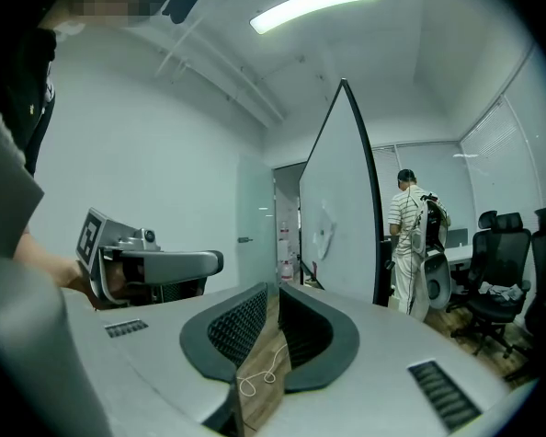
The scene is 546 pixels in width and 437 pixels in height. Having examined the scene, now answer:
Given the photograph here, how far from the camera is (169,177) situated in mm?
1241

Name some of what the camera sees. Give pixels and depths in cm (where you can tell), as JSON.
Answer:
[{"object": "striped shirt", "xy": [405, 245]}, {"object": "whiteboard", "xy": [343, 216], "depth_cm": 48.6}]

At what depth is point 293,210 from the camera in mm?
3216

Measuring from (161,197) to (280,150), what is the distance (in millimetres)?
2127

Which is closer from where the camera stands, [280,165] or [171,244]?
[171,244]

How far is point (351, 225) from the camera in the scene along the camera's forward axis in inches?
16.76

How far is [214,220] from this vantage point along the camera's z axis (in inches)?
66.49

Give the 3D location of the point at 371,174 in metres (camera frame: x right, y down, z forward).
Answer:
(0.250, -0.111, 0.297)

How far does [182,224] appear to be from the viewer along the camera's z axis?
4.443ft

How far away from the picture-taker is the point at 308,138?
2.22 m

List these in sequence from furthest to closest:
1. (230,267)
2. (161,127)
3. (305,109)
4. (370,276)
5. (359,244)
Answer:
(305,109), (230,267), (161,127), (359,244), (370,276)

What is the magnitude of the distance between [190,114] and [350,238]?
7.102 feet

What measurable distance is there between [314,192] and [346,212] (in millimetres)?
433

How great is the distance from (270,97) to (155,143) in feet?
6.82

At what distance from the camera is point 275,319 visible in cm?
160.7

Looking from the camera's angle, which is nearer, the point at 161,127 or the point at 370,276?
the point at 370,276

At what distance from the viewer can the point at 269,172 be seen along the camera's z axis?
8.315 feet

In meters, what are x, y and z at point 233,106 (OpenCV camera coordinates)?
(-0.708, -1.998, 2.019)
